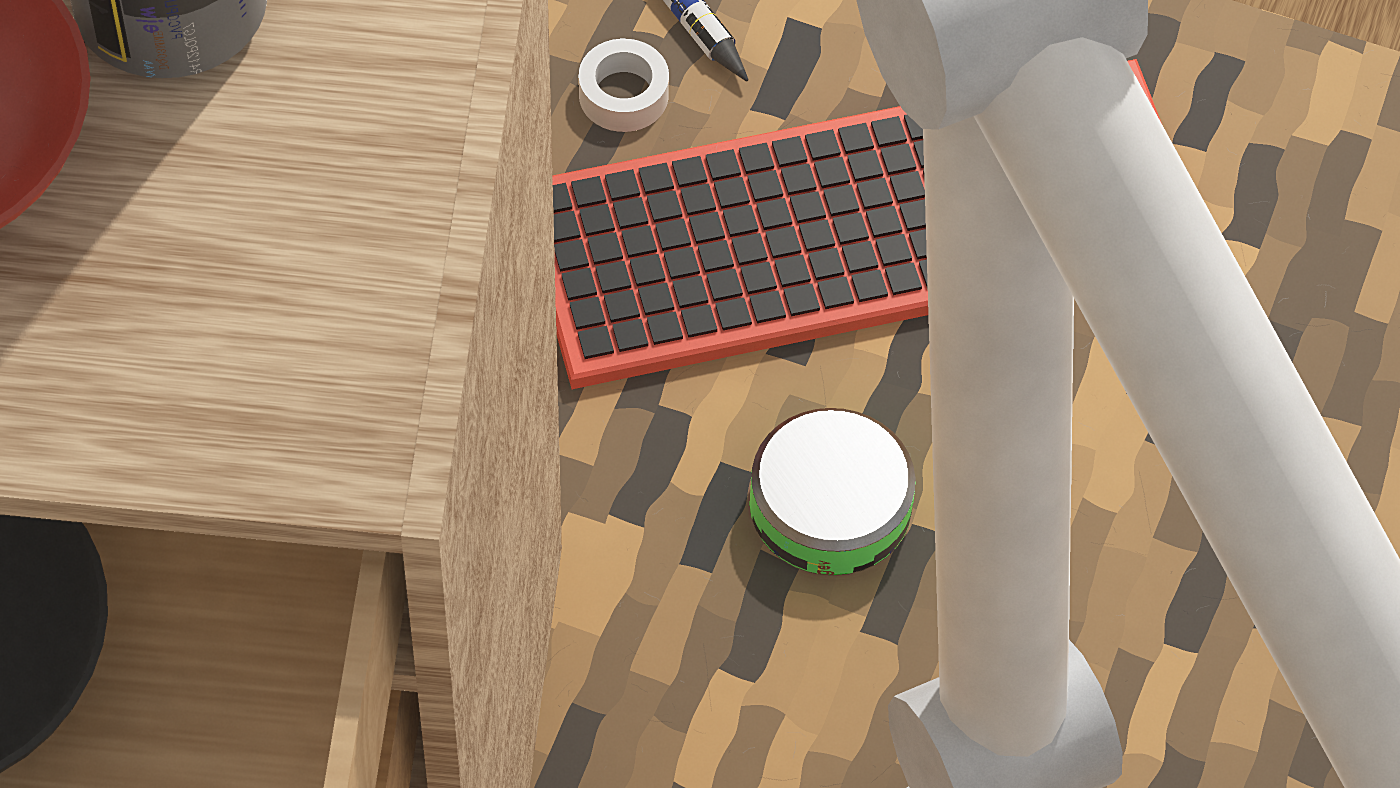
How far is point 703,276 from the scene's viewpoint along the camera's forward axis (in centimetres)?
192.8

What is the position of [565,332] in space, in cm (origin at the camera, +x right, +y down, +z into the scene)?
(-7.2, -3.3, 190.8)

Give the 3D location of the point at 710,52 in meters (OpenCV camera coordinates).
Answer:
(0.006, -0.192, 2.008)

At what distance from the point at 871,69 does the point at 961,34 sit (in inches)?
30.40

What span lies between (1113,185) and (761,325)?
655mm

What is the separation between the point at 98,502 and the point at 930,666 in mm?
687

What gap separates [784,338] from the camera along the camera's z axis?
1915 mm

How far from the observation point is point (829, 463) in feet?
6.054

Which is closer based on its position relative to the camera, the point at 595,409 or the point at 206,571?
the point at 206,571

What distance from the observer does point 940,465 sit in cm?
146.6

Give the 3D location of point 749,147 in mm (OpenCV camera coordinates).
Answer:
(27, -136, 1968)

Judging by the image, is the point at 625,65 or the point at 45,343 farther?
the point at 625,65

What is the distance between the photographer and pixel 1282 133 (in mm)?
2001

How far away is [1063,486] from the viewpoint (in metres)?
1.472

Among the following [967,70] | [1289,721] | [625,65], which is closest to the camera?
[967,70]

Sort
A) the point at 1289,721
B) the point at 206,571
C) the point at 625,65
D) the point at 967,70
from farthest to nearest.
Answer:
the point at 625,65
the point at 1289,721
the point at 206,571
the point at 967,70

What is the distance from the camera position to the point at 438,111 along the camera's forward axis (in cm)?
131.6

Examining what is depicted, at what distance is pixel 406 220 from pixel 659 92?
705 mm

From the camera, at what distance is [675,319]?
6.265ft

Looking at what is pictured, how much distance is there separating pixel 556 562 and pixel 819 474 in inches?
5.64

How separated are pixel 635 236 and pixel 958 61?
69.8 cm

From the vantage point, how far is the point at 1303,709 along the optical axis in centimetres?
131.5

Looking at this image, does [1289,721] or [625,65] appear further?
[625,65]
